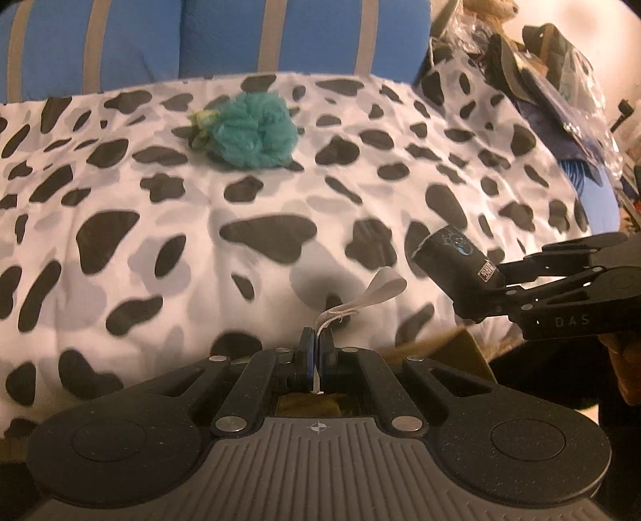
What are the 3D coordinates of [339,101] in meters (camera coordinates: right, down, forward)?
(0.042, -0.335, 0.536)

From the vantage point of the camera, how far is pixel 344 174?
0.42m

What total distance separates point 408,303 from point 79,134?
2.061 ft

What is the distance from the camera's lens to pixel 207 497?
3.8cm

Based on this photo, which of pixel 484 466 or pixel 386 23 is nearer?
pixel 484 466

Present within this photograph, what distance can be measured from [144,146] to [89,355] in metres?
0.31

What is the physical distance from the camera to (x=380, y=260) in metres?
0.33

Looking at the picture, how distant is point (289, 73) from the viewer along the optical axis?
54.7 cm

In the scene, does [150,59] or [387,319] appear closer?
[387,319]

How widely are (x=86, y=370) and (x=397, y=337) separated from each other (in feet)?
1.08

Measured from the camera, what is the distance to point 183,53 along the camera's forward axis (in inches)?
18.14

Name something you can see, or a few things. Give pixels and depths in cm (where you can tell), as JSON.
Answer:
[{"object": "brown cardboard box", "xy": [449, 349], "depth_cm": 29.6}, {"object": "string", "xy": [377, 291]}]

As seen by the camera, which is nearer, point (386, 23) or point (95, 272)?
point (95, 272)

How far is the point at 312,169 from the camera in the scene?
0.41 m

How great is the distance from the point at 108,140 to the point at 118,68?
0.21 metres

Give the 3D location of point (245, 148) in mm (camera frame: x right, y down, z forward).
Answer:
(-92, -151, 349)

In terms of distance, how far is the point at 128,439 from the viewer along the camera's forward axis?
4.8 cm

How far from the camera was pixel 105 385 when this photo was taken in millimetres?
220
